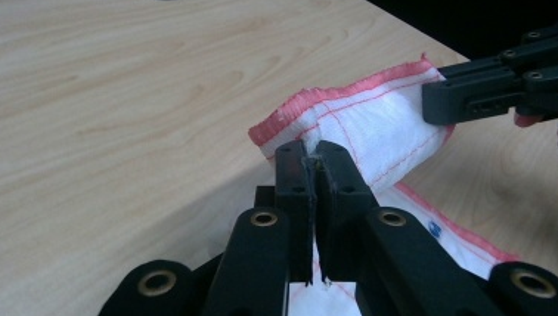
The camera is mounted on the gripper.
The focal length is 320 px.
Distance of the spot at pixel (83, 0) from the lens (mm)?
319
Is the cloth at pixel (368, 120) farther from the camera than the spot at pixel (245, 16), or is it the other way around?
spot at pixel (245, 16)
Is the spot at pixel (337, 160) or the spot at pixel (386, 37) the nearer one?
spot at pixel (337, 160)
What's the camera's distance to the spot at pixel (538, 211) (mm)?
249
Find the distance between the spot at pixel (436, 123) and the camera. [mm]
164
